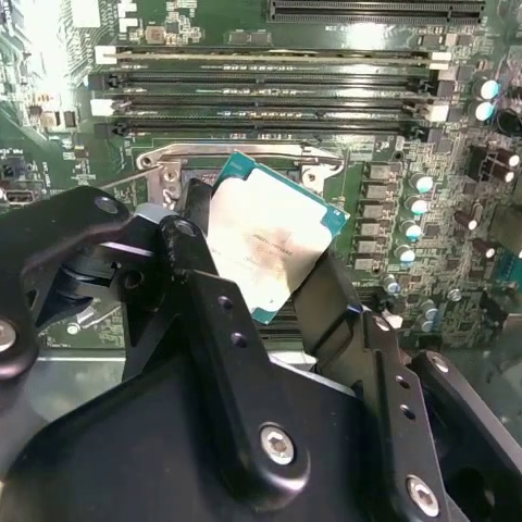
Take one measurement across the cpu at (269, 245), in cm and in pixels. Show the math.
True size ≈ 4.2 cm
Edges: (210, 205), (309, 272)
Size in pixels = √((309 - 210)² + (272 - 205)²) = 120 px
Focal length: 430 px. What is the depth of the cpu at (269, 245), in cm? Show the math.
Distance = focal length · true size / size in pixels = 430 · 4.2 / 120 = 15.1 cm
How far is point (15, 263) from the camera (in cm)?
7.5
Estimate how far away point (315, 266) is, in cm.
14.9
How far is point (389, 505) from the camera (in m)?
0.064
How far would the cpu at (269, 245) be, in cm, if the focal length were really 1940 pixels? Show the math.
Distance = focal length · true size / size in pixels = 1940 · 4.2 / 120 = 67.9 cm
